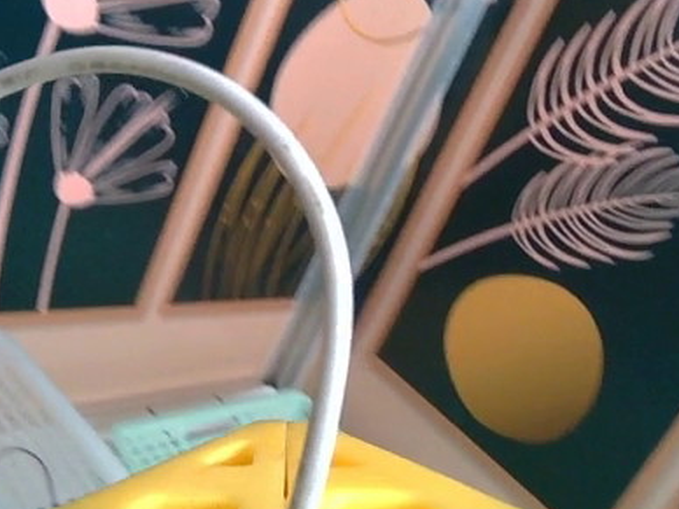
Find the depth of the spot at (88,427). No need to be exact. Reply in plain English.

The spot at (88,427) lies at roughly 0.56 meters from the camera.

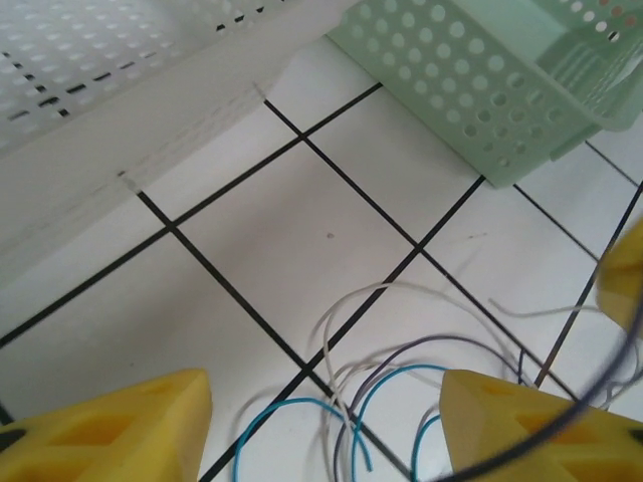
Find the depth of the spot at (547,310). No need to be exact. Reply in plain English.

The spot at (547,310) lies at roughly 0.25 meters from the camera.

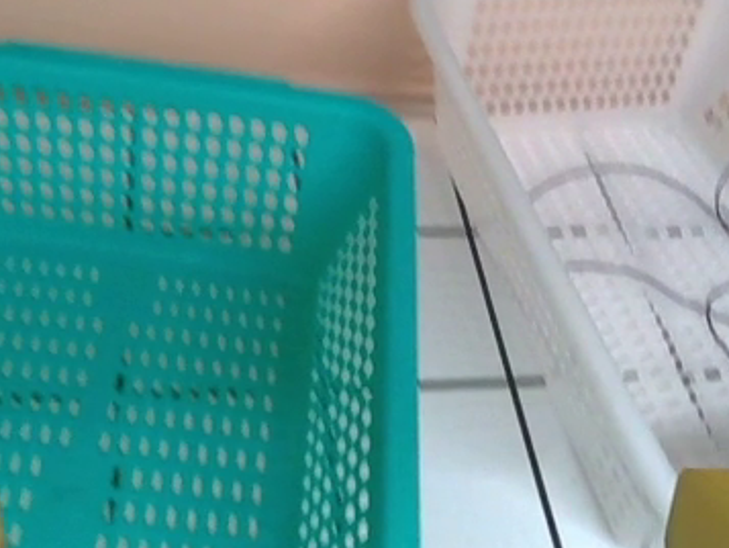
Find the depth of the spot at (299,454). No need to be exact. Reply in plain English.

The spot at (299,454) lies at roughly 0.38 meters from the camera.

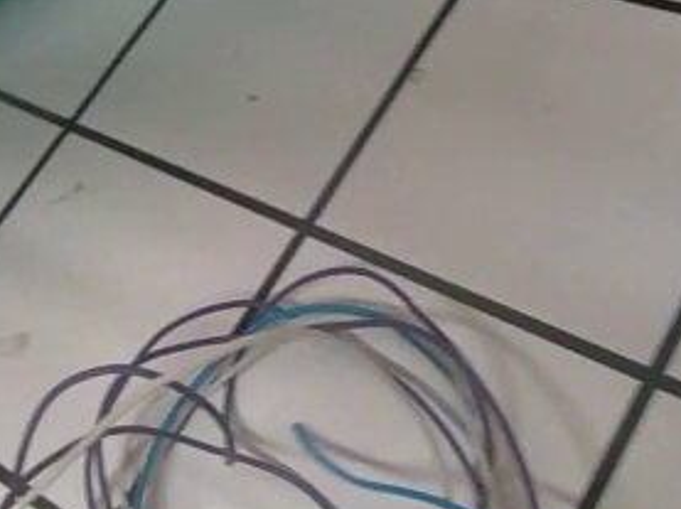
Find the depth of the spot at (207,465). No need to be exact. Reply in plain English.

The spot at (207,465) lies at roughly 0.25 meters from the camera.

